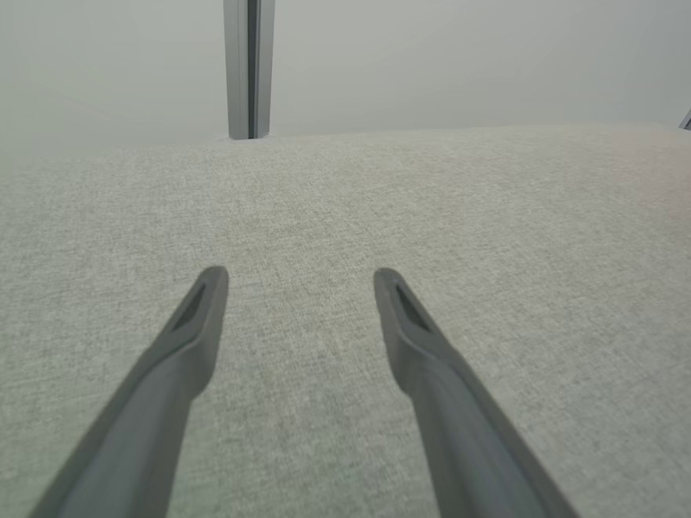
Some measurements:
Estimate the extra distance from the camera to the surface at x=481, y=26 compared with the surface at x=298, y=146. Use cm. Format: JSON
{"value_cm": 32.5}
Estimate the extra distance from the camera to the surface at x=609, y=337 compared with the surface at x=384, y=412. Use cm. Format: JSON
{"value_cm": 3.9}
Estimate the extra distance from the camera to the surface at x=79, y=207 compared with the surface at x=64, y=309. Use cm. Format: JSON
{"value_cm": 5.4}
